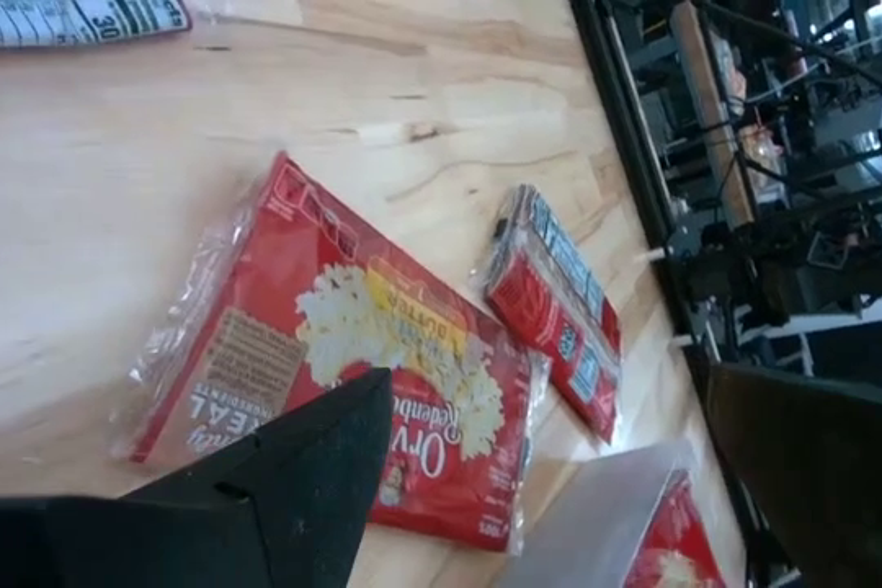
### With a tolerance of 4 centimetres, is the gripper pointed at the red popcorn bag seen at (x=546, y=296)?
Nope.

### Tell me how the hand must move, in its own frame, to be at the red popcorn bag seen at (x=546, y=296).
1.7 centimetres to the right, 5.8 centimetres down, 22.1 centimetres forward.

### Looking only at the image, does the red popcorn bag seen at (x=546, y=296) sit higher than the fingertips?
Yep.

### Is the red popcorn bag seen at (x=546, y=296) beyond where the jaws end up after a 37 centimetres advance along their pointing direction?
Nope.

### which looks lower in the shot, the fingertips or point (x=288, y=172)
The fingertips.

